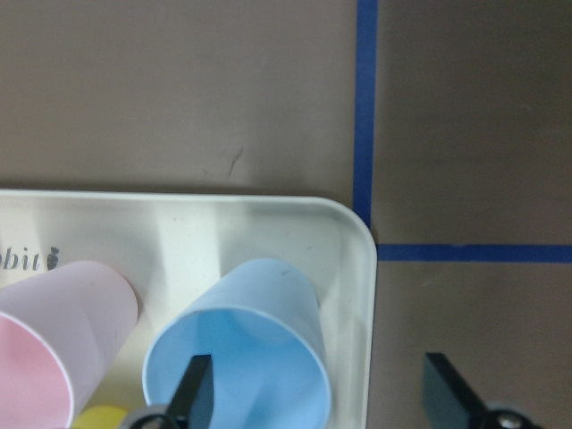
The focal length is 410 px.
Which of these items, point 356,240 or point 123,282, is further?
point 123,282

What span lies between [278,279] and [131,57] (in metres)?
0.14

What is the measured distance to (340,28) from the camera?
8.05 inches

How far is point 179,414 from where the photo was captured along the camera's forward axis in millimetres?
111

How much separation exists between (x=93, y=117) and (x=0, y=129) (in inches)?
2.30

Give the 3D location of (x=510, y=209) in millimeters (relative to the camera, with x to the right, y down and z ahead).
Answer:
(117, -2, 218)

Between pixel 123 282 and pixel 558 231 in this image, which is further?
pixel 123 282

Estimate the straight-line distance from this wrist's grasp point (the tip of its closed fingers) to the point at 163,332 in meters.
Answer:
0.06

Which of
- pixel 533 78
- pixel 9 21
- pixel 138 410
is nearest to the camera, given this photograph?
pixel 533 78

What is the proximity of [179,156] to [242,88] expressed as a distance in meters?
0.05

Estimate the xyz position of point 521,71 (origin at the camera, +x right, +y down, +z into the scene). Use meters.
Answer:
(0.113, -0.070, 0.201)

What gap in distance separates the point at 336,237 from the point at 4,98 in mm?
203

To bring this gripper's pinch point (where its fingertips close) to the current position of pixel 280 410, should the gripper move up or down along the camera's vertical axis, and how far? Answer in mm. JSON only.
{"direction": "down", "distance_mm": 33}

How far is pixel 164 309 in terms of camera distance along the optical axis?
25.3 cm

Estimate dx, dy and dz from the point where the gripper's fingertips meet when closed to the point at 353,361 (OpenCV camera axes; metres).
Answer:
(0.026, 0.029, 0.086)

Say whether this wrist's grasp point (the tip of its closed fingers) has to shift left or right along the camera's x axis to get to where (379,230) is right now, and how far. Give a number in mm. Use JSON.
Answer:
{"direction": "right", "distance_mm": 38}

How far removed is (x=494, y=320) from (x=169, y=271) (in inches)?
7.50

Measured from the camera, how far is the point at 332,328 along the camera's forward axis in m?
0.24

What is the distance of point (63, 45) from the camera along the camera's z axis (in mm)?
221

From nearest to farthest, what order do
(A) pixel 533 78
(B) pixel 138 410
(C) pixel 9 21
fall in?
(A) pixel 533 78 → (C) pixel 9 21 → (B) pixel 138 410

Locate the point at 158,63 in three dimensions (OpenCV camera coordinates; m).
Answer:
(-0.069, -0.080, 0.219)

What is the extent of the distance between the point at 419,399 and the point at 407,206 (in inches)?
4.82

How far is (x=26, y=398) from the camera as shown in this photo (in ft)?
0.66

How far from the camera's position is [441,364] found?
0.453 feet

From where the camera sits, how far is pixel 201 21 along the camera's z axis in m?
0.21

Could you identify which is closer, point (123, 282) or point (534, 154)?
point (534, 154)

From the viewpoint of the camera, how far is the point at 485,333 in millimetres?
238
